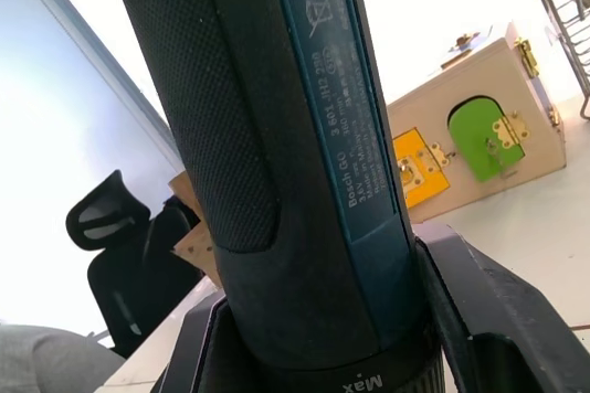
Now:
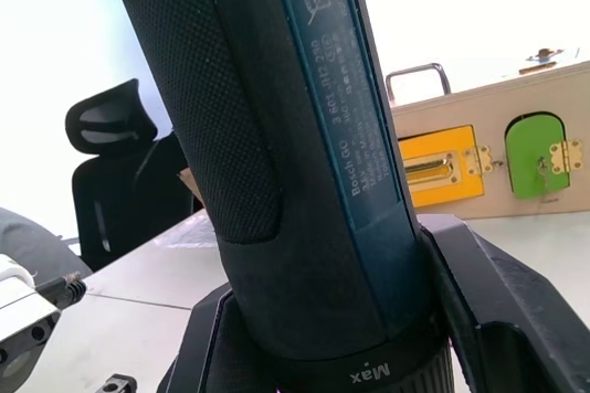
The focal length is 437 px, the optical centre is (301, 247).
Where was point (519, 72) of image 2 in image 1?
[441, 67]
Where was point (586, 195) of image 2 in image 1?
[543, 160]
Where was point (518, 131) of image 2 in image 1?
[458, 121]
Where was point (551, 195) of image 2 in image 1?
[510, 169]
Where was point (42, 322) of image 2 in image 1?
out of view
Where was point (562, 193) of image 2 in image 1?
[520, 164]
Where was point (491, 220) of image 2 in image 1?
[464, 207]
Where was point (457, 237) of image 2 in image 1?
on the gripper
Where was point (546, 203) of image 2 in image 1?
[508, 178]
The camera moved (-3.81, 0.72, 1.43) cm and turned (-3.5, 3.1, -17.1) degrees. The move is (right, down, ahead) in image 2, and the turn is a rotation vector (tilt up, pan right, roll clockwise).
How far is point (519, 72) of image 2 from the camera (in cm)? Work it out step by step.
Match in image 1: (441, 67)
Lens distortion: small
Without the rotation = (441, 67) rotated by (3.5, -3.1, 17.1) degrees = (469, 86)
Parallax in x = 469 - 519 = -50 px
Pixels from centre = 469 - 301 = 168 px
Depth = (focal length · move right - pixels from centre · move ahead) / parallax = (437 · (-3.81) - 168 · 1.43) / (-50) = (-1664.97 - 240.24) / (-50) = -1905.21 / (-50) = 38.1 cm
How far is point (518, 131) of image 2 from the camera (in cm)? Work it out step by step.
Match in image 1: (458, 121)
Lens distortion: small
Without the rotation = (458, 121) rotated by (3.5, -3.1, 17.1) degrees = (468, 143)
Parallax in x = 468 - 518 = -50 px
Pixels from centre = 468 - 301 = 167 px
Depth = (focal length · move right - pixels from centre · move ahead) / parallax = (437 · (-3.81) - 167 · 1.43) / (-50) = (-1664.97 - 238.81) / (-50) = -1903.78 / (-50) = 38.1 cm
